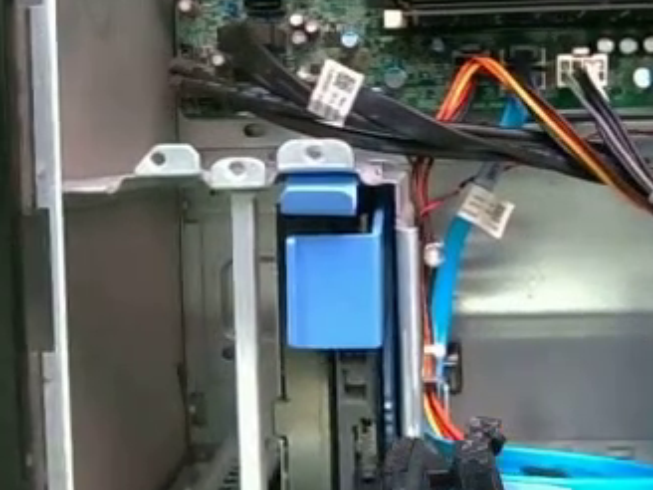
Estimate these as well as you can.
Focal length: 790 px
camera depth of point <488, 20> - 0.289 meters
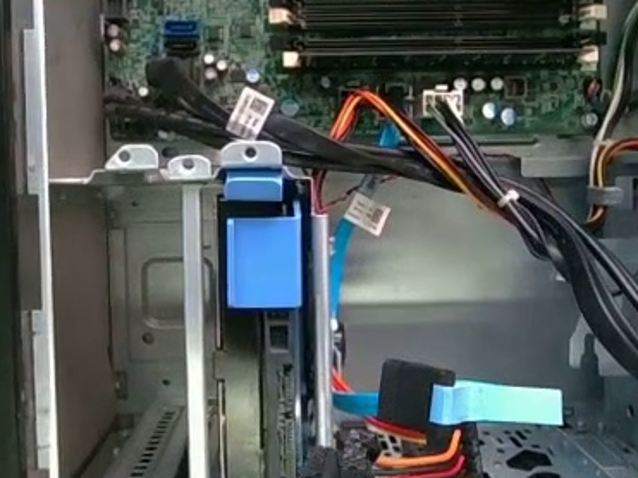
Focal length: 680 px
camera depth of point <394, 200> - 0.355 meters
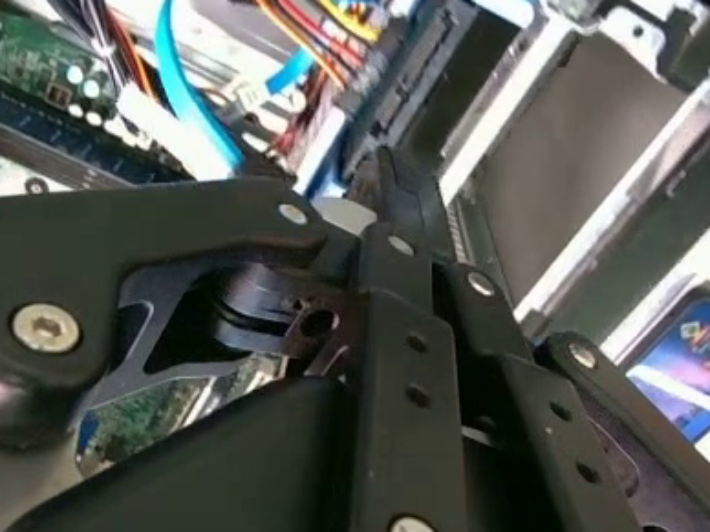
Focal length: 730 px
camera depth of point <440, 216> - 0.144 meters
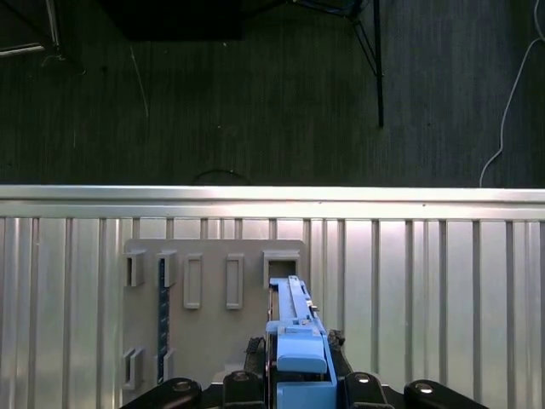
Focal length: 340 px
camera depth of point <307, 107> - 1.188 meters
